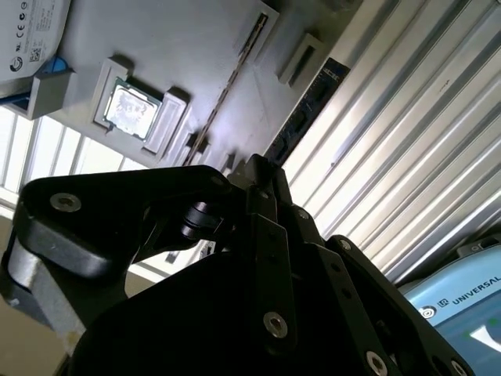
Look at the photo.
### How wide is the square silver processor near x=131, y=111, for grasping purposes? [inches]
1.4 inches

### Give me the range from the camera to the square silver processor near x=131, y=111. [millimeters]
235 millimeters

